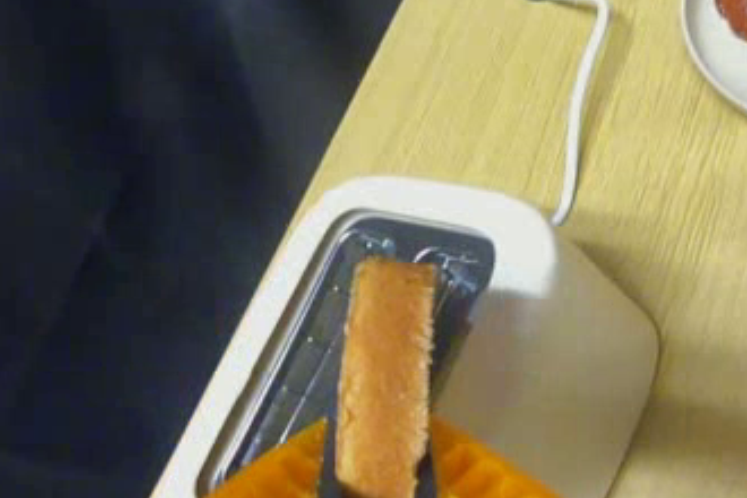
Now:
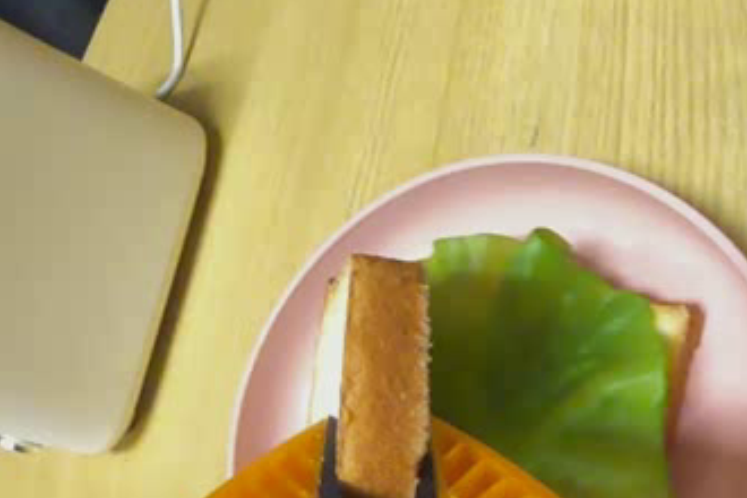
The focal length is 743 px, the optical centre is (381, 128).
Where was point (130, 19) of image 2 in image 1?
[440, 91]
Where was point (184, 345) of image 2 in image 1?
out of view
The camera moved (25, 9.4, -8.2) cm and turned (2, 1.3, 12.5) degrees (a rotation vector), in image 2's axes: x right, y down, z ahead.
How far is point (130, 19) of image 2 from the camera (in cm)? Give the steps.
Same point in image 1: (440, 91)
Lens distortion: too large to triangulate
Estimated depth ≈ 63.8 cm
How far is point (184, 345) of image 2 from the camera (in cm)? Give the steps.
Same point in image 1: out of view, so can't triangulate
Estimated depth ≈ 35.7 cm
